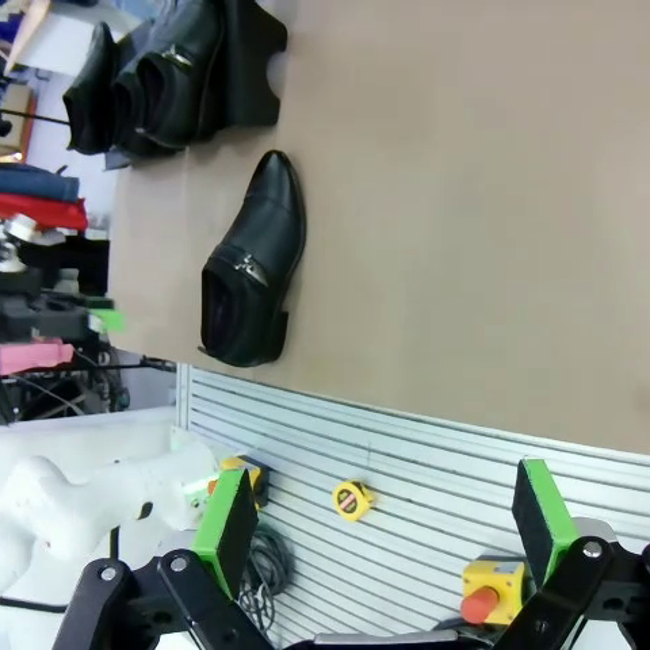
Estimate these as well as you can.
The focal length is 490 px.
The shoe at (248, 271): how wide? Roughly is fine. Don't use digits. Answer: ten centimetres
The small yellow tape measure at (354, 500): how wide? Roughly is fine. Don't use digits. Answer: six centimetres
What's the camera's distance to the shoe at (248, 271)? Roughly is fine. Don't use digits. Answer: fifty-five centimetres
